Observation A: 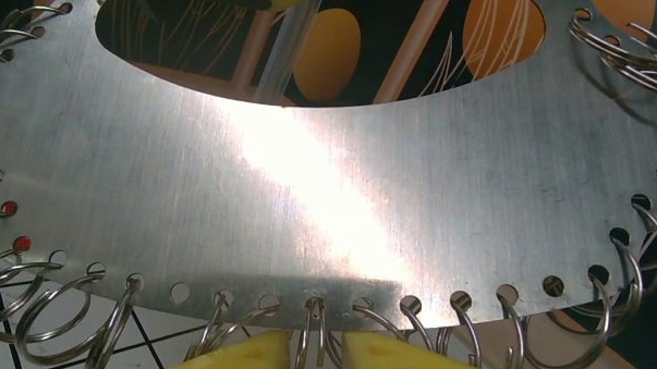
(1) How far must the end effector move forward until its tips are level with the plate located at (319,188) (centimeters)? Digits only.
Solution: 2.2
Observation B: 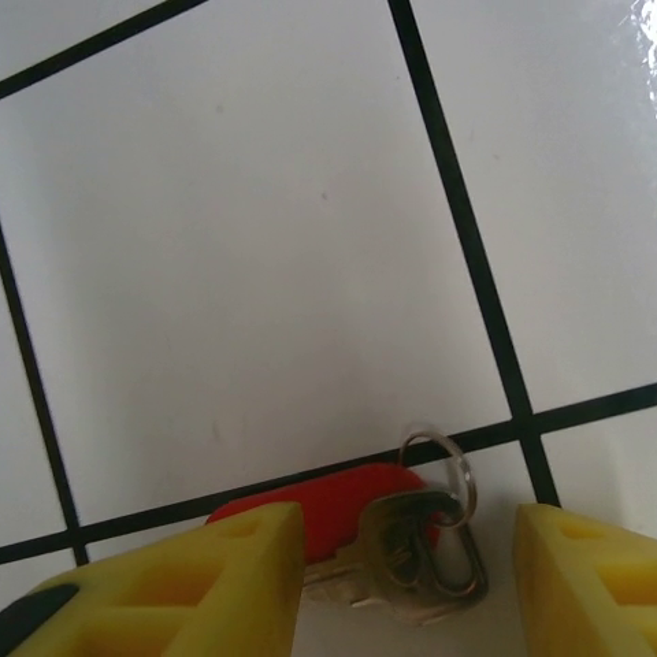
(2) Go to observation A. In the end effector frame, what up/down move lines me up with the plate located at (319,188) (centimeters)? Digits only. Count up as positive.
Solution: 2.9
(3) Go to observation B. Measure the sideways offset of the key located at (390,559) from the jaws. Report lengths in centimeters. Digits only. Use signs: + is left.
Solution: 0.3
